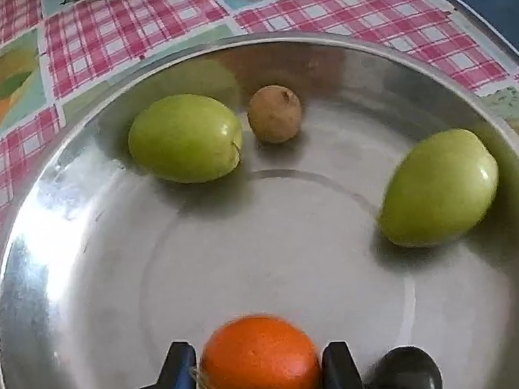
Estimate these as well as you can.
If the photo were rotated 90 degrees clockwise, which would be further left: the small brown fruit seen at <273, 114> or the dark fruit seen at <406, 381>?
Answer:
the dark fruit
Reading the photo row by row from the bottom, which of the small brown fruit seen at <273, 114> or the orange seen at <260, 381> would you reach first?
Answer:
the orange
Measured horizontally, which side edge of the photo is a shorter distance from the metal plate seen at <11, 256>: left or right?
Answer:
left
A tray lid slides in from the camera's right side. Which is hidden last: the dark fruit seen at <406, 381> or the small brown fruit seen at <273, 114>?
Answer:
the small brown fruit
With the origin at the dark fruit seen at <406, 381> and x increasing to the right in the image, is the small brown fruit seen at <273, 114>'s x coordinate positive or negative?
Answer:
negative
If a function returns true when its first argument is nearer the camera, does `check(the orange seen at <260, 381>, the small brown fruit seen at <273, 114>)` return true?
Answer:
yes
